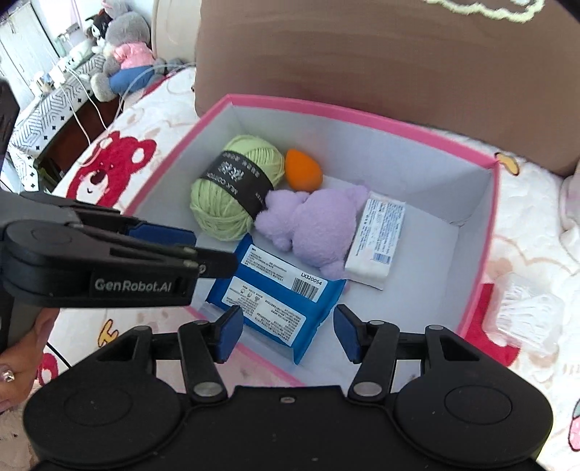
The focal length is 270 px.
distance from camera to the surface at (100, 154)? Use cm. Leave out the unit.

45

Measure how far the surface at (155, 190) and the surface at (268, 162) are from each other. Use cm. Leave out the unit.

12

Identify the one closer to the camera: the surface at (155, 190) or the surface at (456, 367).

surface at (456, 367)

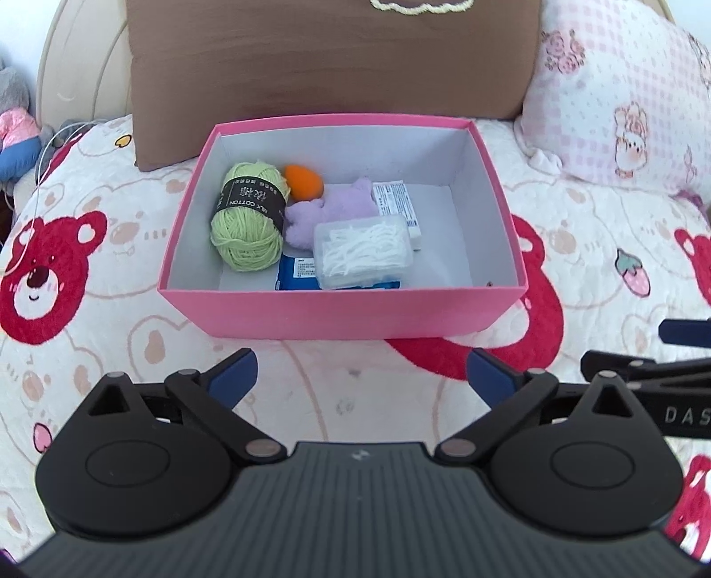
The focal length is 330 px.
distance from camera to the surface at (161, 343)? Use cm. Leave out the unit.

30

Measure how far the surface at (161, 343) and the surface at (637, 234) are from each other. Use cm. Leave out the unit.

68

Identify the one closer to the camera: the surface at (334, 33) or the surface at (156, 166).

surface at (334, 33)

